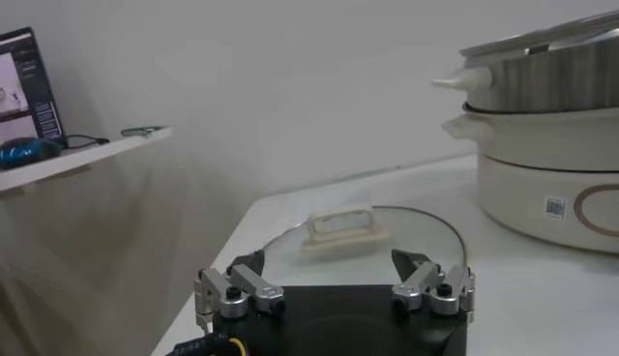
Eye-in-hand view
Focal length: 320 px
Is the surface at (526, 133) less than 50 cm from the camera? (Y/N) Y
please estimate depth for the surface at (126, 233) 86.7 cm
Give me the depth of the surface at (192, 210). 82.0 cm
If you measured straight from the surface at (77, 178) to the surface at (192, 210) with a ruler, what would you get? 32.4 cm
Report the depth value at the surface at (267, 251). 49.6 cm
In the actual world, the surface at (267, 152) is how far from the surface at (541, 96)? 55.4 cm
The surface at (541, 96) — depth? 29.8 cm
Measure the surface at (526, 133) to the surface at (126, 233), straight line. 93.2 cm
